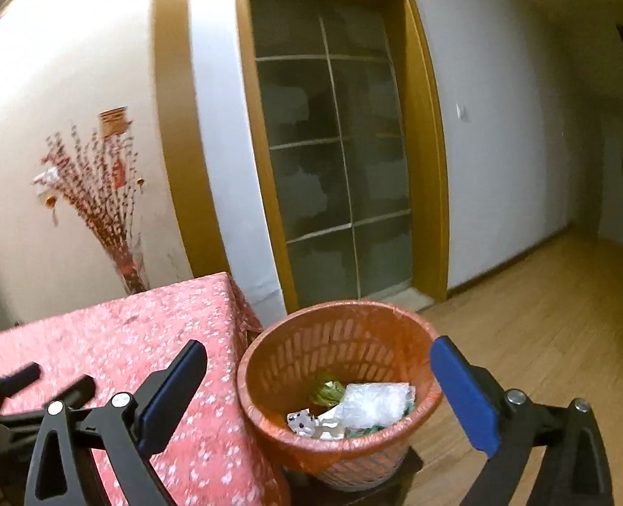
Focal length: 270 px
What's the depth to the pink-clothed table located at 112,343?
A: 23.2 cm
B: 59.4 cm
C: 95.1 cm
D: 37.1 cm
D

please estimate depth for the orange basket located at 276,427
A: 22.9 cm
B: 47.0 cm
C: 11.2 cm
A

Need to know the nearer one: pixel 496,113 or pixel 247,112.
A: pixel 496,113
B: pixel 247,112
B

Tell me the distance between the camera and pixel 532,146.
A: 154.9 cm
B: 218.3 cm
C: 109.9 cm
A

how far away is pixel 247,112 from the pink-clothed table located at 112,343
A: 87.6 cm
B: 178.1 cm
A

i need the depth for pixel 122,260
A: 97.2 cm
B: 62.2 cm
B

Based on this photo, what's the distance between the orange basket located at 276,427 and pixel 122,260?
A: 40.5 cm
B: 101.2 cm
C: 25.7 cm
D: 64.1 cm
D

